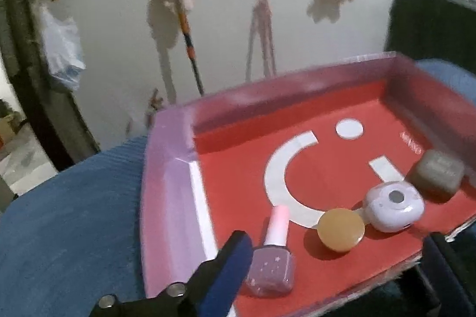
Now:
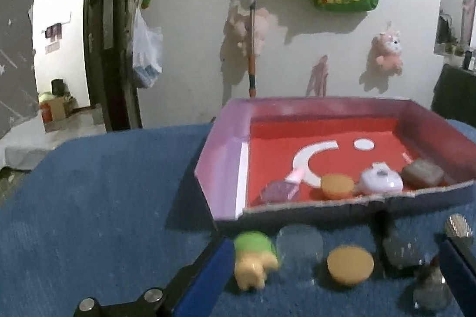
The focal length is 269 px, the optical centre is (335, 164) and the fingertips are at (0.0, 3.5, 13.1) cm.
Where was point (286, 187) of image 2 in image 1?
[276, 260]
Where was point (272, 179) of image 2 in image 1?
[249, 232]
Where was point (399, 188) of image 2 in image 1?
[420, 210]
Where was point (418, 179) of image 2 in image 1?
[437, 186]
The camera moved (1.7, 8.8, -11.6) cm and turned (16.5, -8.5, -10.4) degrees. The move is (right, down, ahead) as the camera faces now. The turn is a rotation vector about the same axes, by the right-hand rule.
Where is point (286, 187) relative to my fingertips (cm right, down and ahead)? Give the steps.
Same point in image 1: (276, 260)
Lens distortion: small
With the camera's turn undone = (276, 260) rotated by (-16.5, 8.5, 10.4) degrees = (285, 344)
Disparity in y = 344 − 187 = 157 px
Pixels from centre = 344 − 164 = 180 px
Depth = (focal length × move down − pixels from centre × move ahead) / disparity = (269 × 8.8 − 180 × (-11.6)) / 157 = (2367.2 − (-2088)) / 157 = 4455.2 / 157 = 28.4 cm
Right of the camera = (x − centre x) × depth / focal length = (286 − 335) × 28.4 / 269 = -5.2 cm
Down from the camera = (y − centre y) × depth / focal length = (187 − 164) × 28.4 / 269 = 2.4 cm
From the fingertips = (right, down, depth) − fingertips = (-5.2, 2.4, 28.4) − (0.0, 3.5, 13.1) = (-5.2, -1.1, 15.3) cm
Between the fingers? no
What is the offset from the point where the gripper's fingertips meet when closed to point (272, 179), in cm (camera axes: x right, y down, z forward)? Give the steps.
Same point in image 1: (249, 232)
Lens distortion: small
With the camera's turn undone = (249, 232) rotated by (-16.5, 8.5, 10.4) degrees = (265, 303)
Disparity in y = 303 − 179 = 124 px
Pixels from centre = 303 − 164 = 139 px
Depth = (focal length × move down − pixels from centre × move ahead) / disparity = (269 × 8.8 − 139 × (-11.6)) / 124 = (2367.2 − (-1612.4)) / 124 = 3979.6 / 124 = 32.1 cm
Right of the camera ≈ -7.7 cm
Down from the camera ≈ 1.9 cm
From the fingertips = (right, down, depth) − fingertips = (-7.7, 1.9, 32.1) − (0.0, 3.5, 13.1) = (-7.7, -1.6, 19.0) cm
Between the fingers? no
